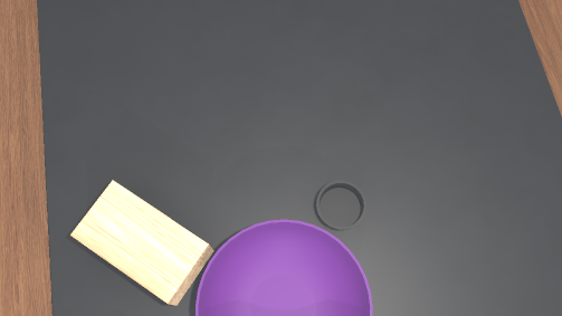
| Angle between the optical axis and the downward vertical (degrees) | 17 |
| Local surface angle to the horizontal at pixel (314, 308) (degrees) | 3 |
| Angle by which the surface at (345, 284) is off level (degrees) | 47 |
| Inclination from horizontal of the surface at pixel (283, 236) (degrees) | 53 |
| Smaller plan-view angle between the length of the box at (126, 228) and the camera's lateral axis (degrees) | 33 |
